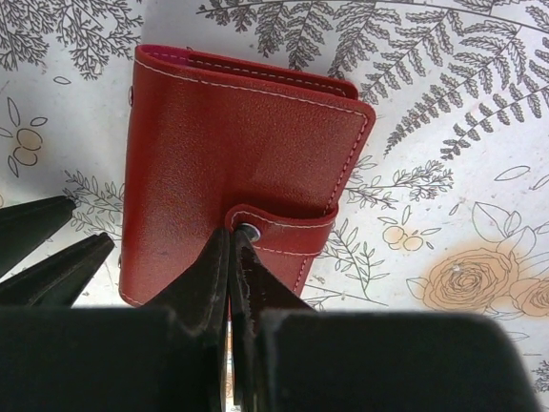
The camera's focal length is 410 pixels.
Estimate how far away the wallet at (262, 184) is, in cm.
14.2
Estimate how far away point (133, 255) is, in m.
0.159
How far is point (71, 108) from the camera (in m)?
0.146
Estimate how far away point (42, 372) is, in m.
0.031
